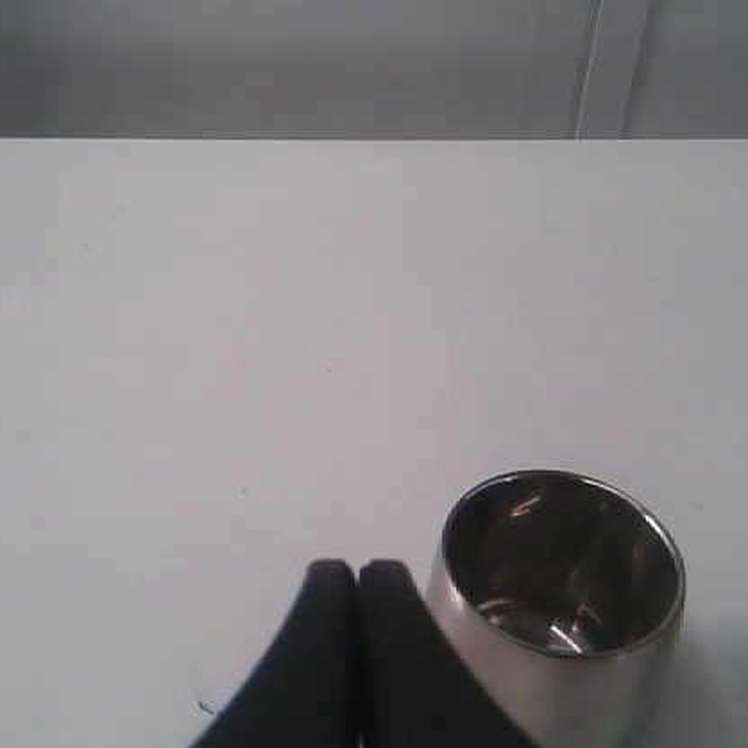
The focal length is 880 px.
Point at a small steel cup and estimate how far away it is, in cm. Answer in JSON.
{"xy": [553, 591], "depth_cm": 29.5}
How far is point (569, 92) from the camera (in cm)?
101.9
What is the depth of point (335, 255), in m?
0.52
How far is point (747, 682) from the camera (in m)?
0.30
